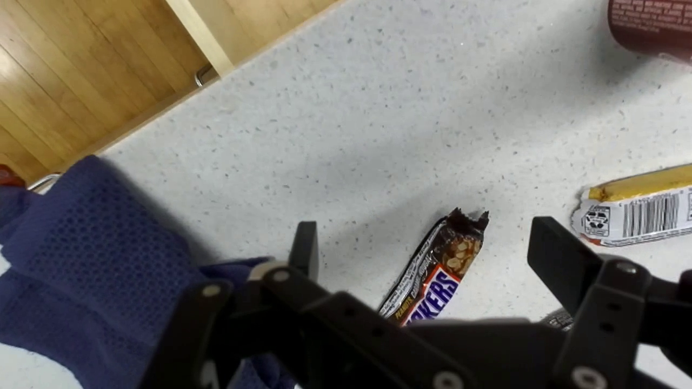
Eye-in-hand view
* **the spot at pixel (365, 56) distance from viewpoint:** 21.3 cm
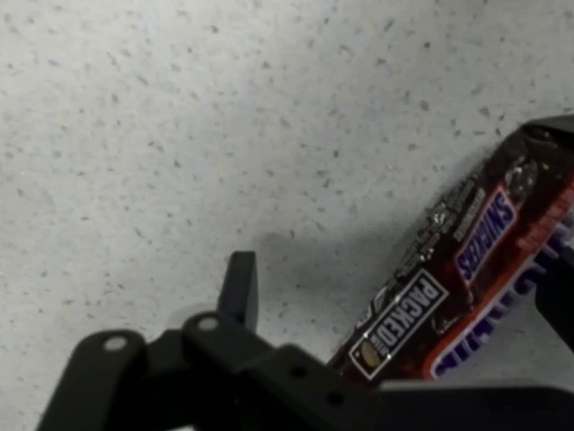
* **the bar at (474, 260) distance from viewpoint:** 13.3 cm
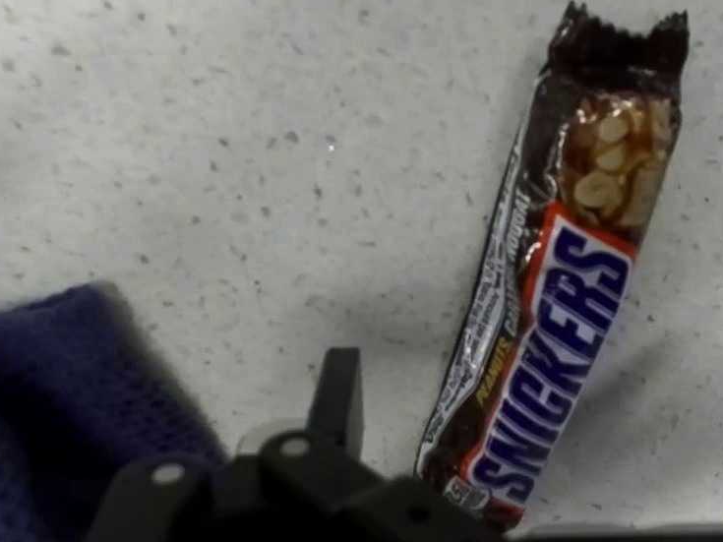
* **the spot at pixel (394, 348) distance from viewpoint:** 19.2 cm
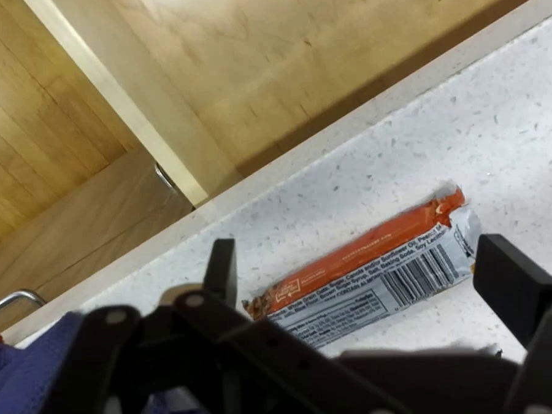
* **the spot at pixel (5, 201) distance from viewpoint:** 124.2 cm
